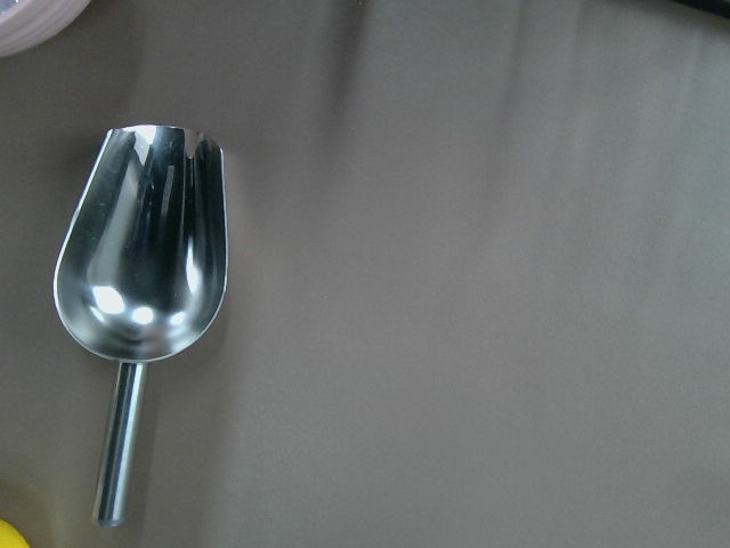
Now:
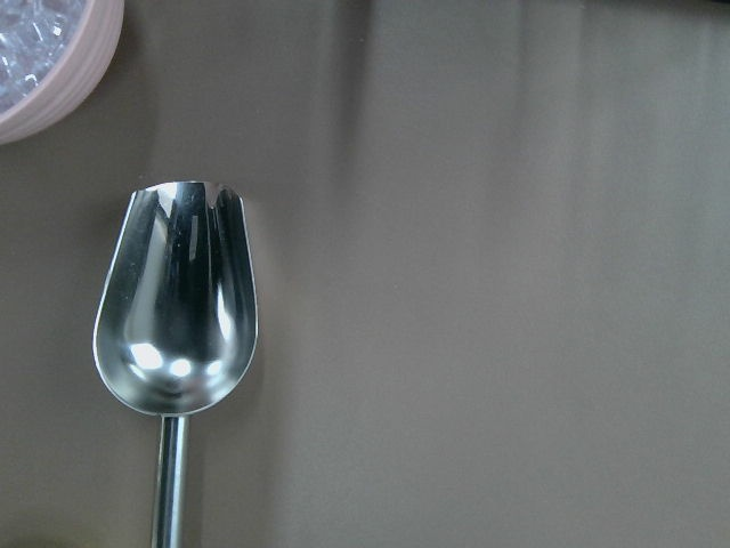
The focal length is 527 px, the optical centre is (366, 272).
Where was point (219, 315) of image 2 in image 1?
[187, 267]
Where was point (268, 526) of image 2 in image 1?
[217, 480]
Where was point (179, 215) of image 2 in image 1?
[155, 159]
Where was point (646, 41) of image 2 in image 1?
[639, 42]
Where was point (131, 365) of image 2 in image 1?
[92, 308]
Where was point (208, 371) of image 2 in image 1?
[171, 321]
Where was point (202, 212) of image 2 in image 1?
[179, 160]
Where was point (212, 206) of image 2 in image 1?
[191, 155]
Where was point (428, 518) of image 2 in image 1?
[375, 485]
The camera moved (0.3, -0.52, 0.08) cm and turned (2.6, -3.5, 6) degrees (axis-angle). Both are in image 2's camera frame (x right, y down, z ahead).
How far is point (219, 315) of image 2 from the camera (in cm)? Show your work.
In image 1: (187, 267)
Lens distortion: small
Corrected for the turn = (187, 267) rotated by (-2.6, 3.5, -6) degrees = (224, 308)
Parallax in y = 308 - 315 = -7 px, too small to triangulate
Depth by eye: about 33.3 cm
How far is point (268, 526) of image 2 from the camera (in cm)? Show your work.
In image 1: (217, 480)
Lens distortion: small
Corrected for the turn = (217, 480) rotated by (-2.6, 3.5, -6) degrees = (272, 518)
Parallax in y = 518 - 526 = -8 px, too small to triangulate
Depth by eye: about 36.3 cm
